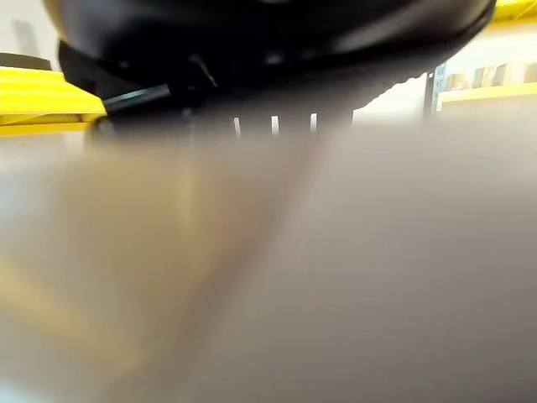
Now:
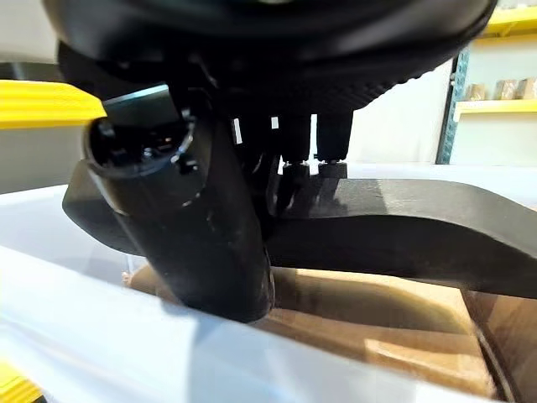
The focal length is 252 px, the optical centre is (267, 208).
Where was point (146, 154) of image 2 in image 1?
moved
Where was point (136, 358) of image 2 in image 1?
out of view
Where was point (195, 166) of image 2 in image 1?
moved
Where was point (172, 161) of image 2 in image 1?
moved
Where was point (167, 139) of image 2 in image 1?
moved
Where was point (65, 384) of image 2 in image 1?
out of view
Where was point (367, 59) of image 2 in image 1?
on the gripper
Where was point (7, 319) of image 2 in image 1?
out of view
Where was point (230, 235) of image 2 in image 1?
moved
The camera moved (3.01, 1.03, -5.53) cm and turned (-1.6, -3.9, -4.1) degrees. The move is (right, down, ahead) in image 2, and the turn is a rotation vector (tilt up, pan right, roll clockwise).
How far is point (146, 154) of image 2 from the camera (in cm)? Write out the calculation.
Match in image 1: it moved, so can't triangulate
Depth ≈ 5.3 cm
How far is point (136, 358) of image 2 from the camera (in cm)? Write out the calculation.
Match in image 1: out of view, so can't triangulate
Depth ≈ 6.1 cm
